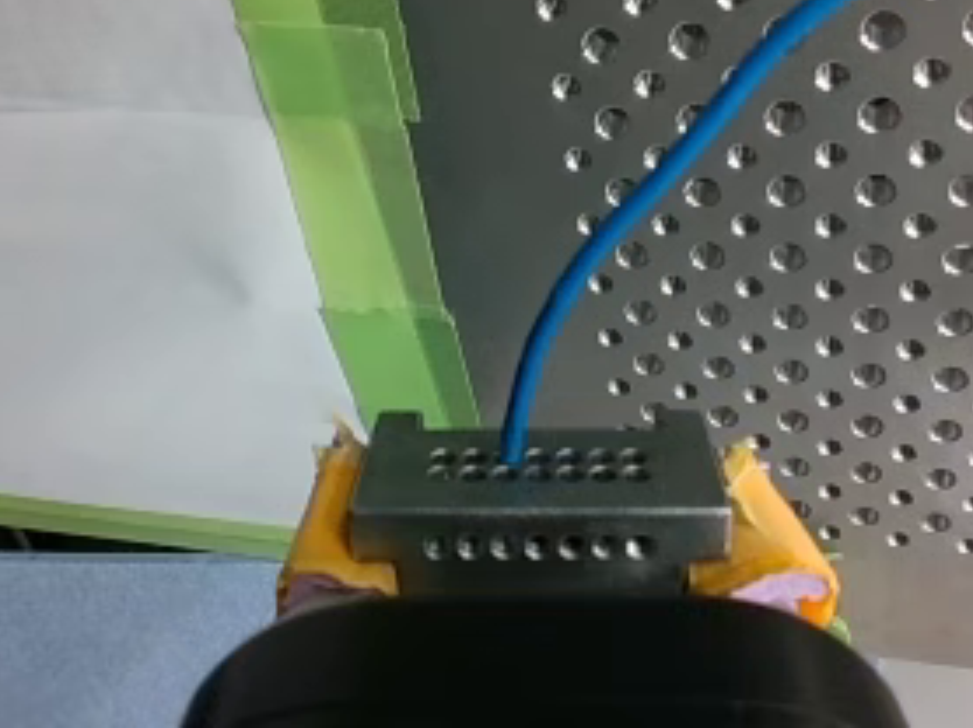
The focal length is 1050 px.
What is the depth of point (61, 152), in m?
0.322
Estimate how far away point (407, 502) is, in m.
0.113
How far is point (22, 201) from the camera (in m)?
0.344
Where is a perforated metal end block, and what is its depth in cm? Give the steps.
Location: (589, 523)
Edge pixels: (355, 504), (726, 504)
Size in pixels = 726 − 355 = 371 px
Physical size ≈ 3.9 cm
Distance from the camera = focal length × physical size ÷ size in pixels = 1050 × 3.9 ÷ 371 = 11.0 cm
